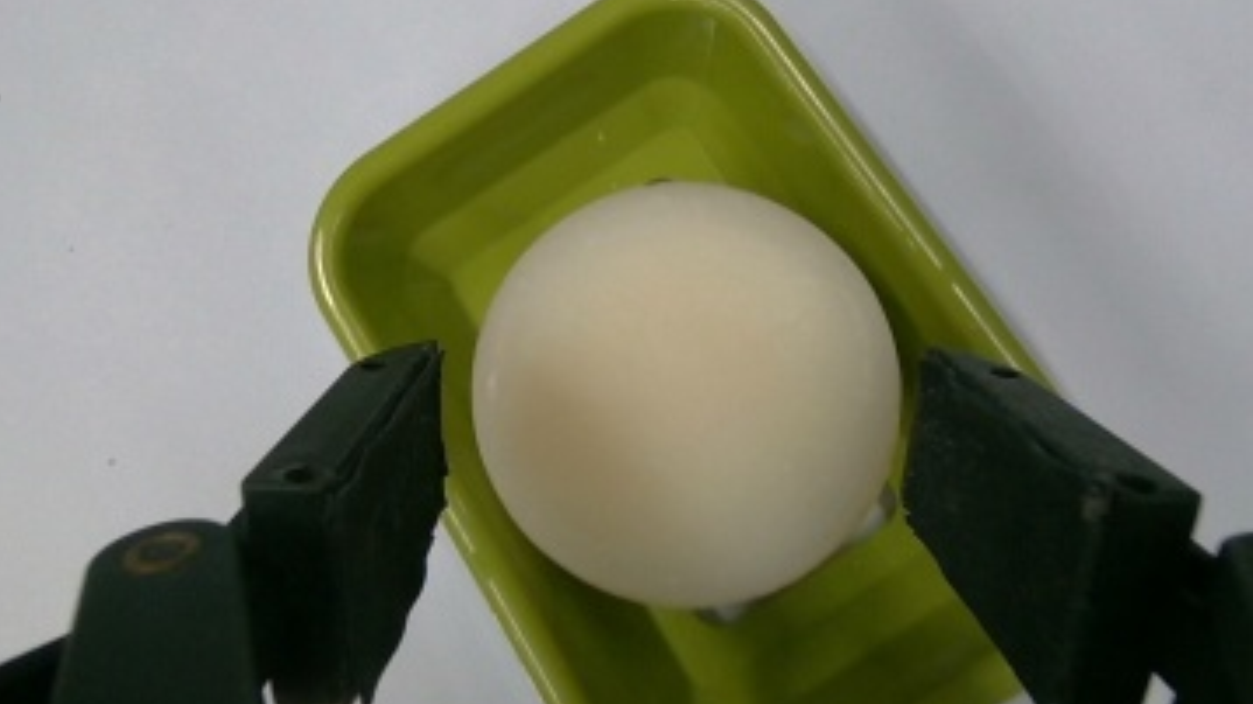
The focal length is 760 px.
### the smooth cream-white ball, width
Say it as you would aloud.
six centimetres

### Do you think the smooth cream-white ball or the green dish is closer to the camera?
the smooth cream-white ball

